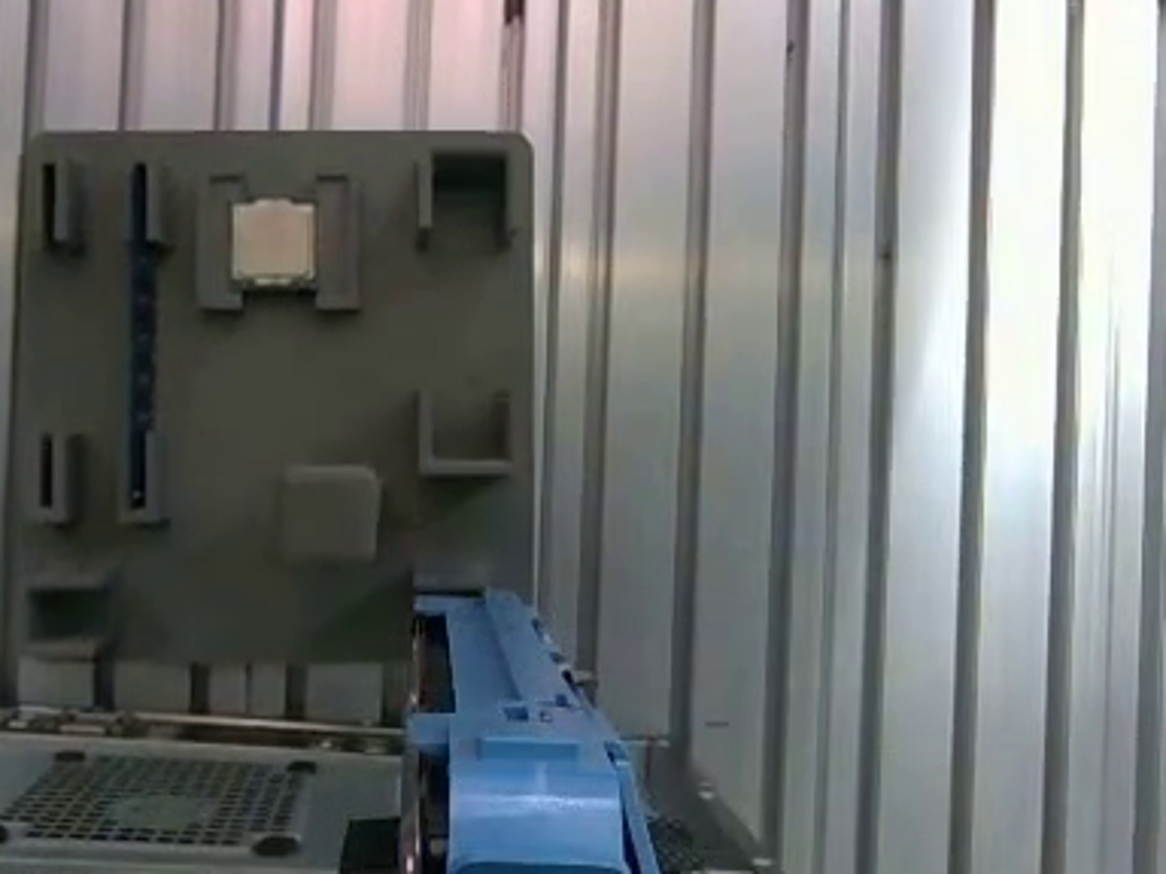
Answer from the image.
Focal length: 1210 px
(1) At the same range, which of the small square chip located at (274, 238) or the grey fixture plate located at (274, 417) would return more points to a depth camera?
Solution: the grey fixture plate
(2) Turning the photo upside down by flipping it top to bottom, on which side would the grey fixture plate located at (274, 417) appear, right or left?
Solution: left
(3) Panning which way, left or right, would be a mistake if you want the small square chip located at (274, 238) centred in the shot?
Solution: right
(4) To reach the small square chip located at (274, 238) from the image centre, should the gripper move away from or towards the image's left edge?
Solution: towards
